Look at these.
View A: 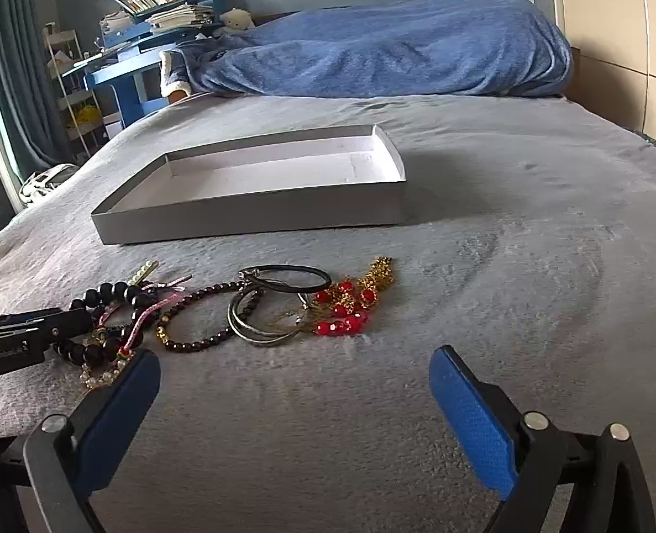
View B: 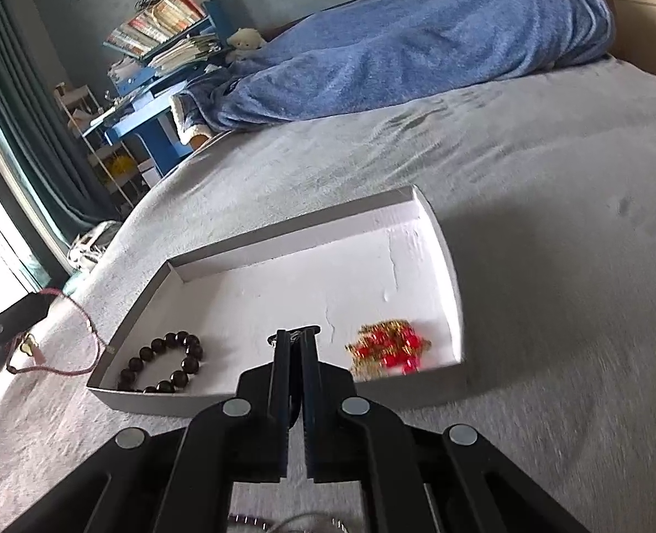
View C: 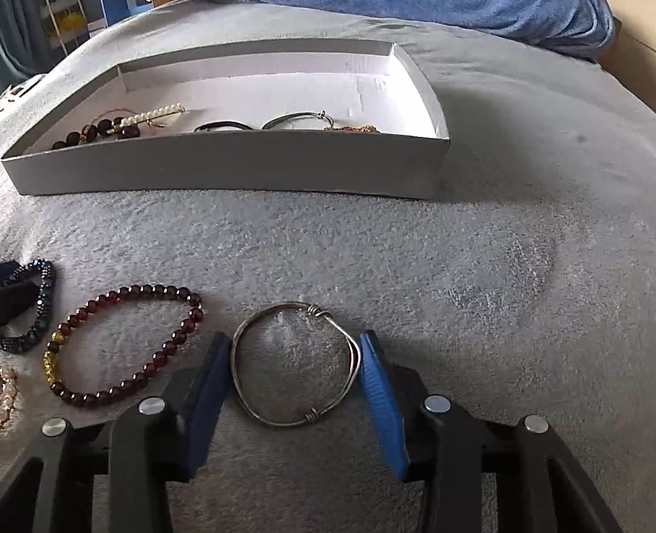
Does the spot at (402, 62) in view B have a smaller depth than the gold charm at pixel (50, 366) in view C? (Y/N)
N
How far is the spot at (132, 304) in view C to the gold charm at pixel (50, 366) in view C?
About 47mm
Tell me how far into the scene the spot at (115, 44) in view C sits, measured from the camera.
About 458mm
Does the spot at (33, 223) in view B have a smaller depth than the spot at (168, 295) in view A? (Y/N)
N
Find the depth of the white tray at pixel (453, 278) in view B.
About 195mm
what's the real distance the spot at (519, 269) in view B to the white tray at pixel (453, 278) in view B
About 75mm
